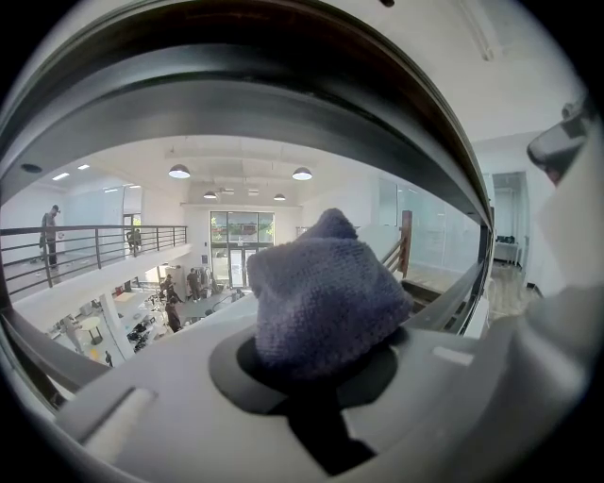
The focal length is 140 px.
1. How far into the scene is pixel (182, 162), counting from the camera? [cm]
296 centimeters
2. Compared with pixel (292, 158), is pixel (217, 306) farther from the camera? Reply YES or NO.
YES
3. I'm trying to figure out if pixel (259, 146) or pixel (376, 200) is closer to the camera. Which?
Pixel (376, 200)
4. What is the distance between pixel (292, 146) and pixel (182, 162), measured point to point? [cm]
308 centimeters
5. From the camera, how far is pixel (292, 146)? [cm]
307 centimeters
6. camera to pixel (225, 295) distance pls
[cm]
499 centimeters
